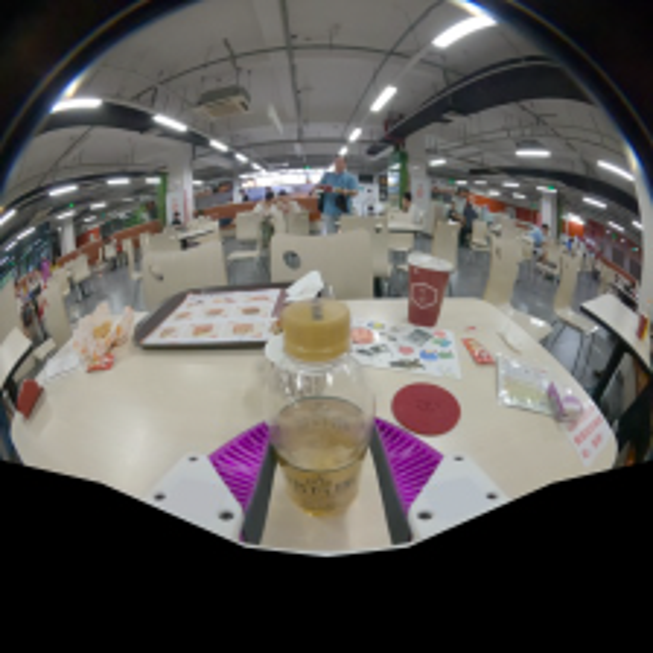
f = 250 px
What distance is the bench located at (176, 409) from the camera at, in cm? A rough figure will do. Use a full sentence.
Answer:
The bench located at (176, 409) sits 28 centimeters from the camera.
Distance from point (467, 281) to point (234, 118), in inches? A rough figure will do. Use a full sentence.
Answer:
The distance separating point (234, 118) and point (467, 281) is roughly 229 inches.
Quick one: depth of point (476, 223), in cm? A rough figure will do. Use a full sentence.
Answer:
The distance between the lens and point (476, 223) is 357 centimeters.
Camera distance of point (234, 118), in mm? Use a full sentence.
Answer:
The estimated depth of point (234, 118) from the camera is 3937 millimeters.
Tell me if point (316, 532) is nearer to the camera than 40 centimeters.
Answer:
Yep
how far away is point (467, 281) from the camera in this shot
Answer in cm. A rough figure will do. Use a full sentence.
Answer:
Looking through the camera, point (467, 281) is about 328 centimeters away.
